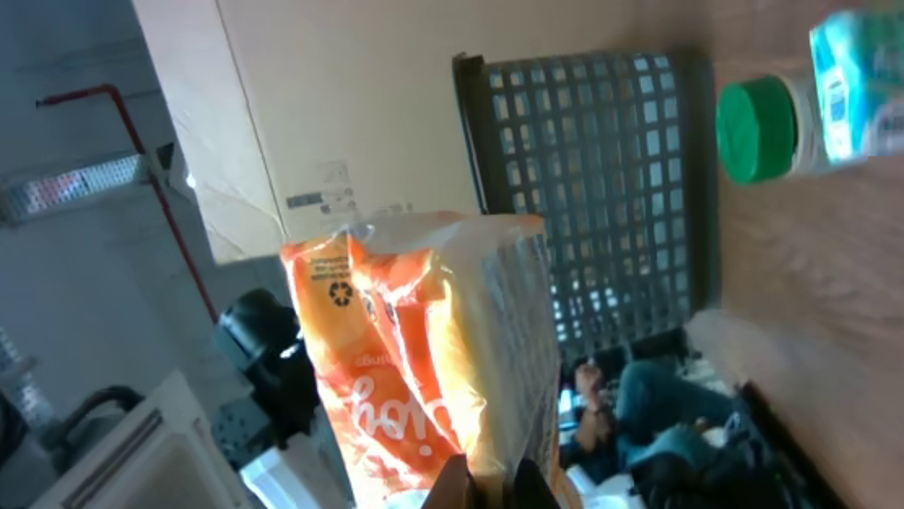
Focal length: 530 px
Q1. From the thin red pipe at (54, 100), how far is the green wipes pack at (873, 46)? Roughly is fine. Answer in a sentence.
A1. The vector from the thin red pipe at (54, 100) to the green wipes pack at (873, 46) has a length of 400 cm.

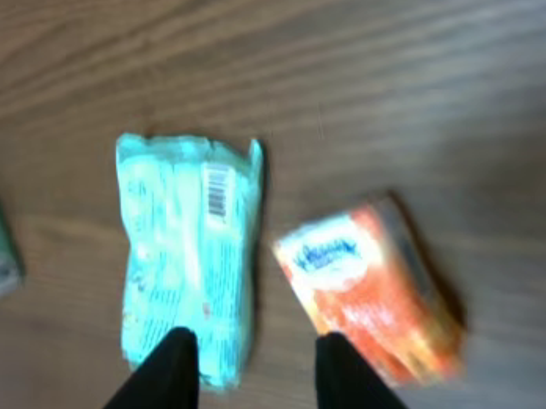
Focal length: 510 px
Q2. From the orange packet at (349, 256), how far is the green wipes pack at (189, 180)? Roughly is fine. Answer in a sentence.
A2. The vector from the orange packet at (349, 256) to the green wipes pack at (189, 180) has a length of 9 cm.

